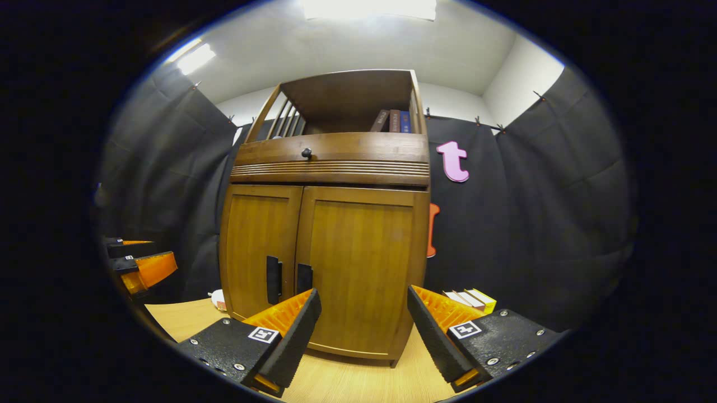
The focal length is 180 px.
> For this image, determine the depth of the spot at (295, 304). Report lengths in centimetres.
around 11.5 centimetres
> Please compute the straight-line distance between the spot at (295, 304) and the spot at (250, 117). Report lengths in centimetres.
around 217.0 centimetres
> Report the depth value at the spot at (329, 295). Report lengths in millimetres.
around 361 millimetres
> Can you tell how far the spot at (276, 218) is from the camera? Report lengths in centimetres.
around 40.9 centimetres
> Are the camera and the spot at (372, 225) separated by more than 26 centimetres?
yes
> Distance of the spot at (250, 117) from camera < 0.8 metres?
no
